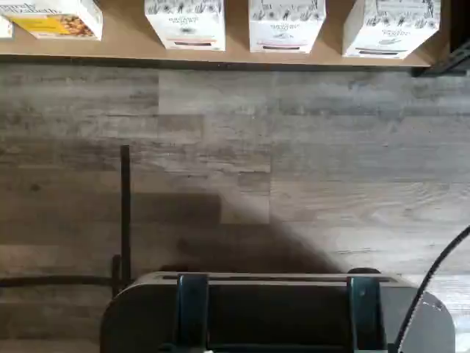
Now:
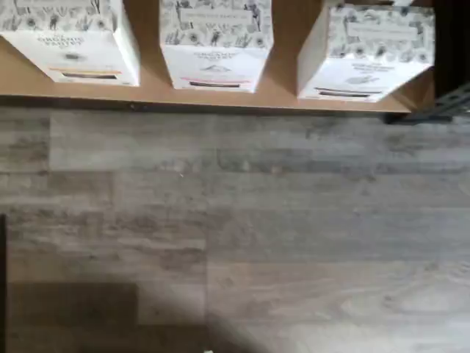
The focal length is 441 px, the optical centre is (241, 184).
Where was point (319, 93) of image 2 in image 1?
[359, 52]
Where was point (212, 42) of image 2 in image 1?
[284, 17]
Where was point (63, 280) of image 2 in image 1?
[170, 192]
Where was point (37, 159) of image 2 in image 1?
[149, 105]
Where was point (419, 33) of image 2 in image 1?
[429, 7]
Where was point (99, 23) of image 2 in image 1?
[210, 7]
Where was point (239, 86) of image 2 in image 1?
[298, 48]
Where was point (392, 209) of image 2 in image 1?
[414, 143]
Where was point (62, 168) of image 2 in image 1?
[167, 112]
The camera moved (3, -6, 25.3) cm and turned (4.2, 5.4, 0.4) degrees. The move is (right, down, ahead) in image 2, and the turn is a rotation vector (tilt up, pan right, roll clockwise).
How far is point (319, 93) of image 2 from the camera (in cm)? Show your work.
In image 1: (359, 52)
Lens distortion: small
Without the rotation = (359, 52) rotated by (-4.2, -5.4, -0.4) degrees = (313, 88)
Parallax in x = 313 - 319 = -6 px, too small to triangulate
Depth ≈ 63.0 cm
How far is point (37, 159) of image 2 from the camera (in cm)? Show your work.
In image 1: (149, 105)
Lens distortion: small
Without the rotation = (149, 105) rotated by (-4.2, -5.4, -0.4) degrees = (105, 137)
Parallax in x = 105 - 37 = 68 px
Pixels from centre = 105 - 241 = -136 px
Depth = (focal length × move right - pixels from centre × move ahead) / parallax = (441 × 3 - (-136) × 25.3) / 68 = (1323 - (-3440.8)) / 68 = 4763.8 / 68 = 70.1 cm
